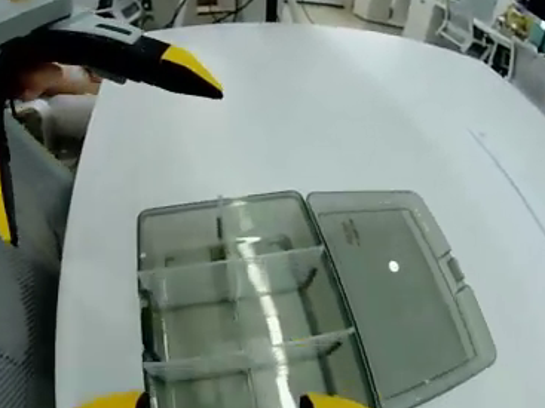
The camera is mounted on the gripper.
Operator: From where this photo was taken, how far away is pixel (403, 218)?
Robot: Relative to the camera, pixel (403, 218) sits at a depth of 0.251 m.
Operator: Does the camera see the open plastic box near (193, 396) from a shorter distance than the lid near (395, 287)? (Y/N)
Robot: Y
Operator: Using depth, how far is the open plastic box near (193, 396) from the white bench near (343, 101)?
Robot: The Euclidean distance from the open plastic box near (193, 396) to the white bench near (343, 101) measures 0.407 m.
